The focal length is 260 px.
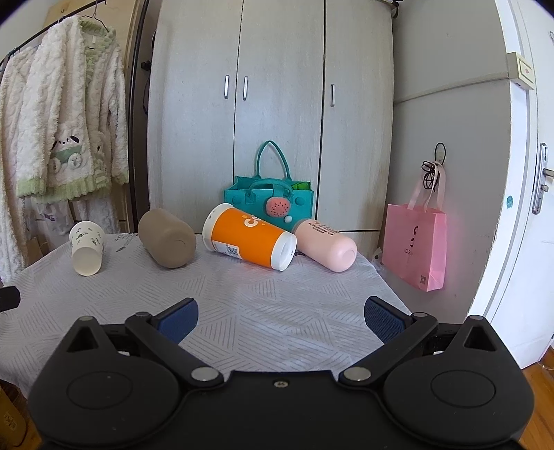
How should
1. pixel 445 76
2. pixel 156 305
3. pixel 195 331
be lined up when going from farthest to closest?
pixel 445 76
pixel 156 305
pixel 195 331

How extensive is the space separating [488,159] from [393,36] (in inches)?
34.25

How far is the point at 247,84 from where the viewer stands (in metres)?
0.866

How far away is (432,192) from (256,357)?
830 mm

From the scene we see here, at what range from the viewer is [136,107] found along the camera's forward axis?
100.6 centimetres

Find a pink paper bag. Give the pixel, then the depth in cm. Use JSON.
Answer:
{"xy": [415, 245], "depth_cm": 81.7}

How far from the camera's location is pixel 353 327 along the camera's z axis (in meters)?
0.274

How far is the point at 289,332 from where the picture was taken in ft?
0.862

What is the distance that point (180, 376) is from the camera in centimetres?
5.4

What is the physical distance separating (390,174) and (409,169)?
154mm

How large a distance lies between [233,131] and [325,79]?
445mm

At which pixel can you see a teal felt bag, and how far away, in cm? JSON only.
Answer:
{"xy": [273, 205], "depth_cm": 82.4}

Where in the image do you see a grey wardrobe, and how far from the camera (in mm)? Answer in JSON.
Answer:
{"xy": [277, 103], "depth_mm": 916}

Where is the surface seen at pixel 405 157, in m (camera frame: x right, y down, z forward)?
(0.554, -0.370, 1.004)

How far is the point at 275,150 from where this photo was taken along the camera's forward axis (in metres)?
0.976

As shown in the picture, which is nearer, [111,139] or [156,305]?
[156,305]

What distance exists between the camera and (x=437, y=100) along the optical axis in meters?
0.725

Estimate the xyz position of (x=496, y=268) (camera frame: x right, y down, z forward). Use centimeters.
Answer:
(63.5, 7.9, 55.6)

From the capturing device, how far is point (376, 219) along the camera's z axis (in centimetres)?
118.8

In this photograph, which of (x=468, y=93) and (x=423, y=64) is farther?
(x=423, y=64)
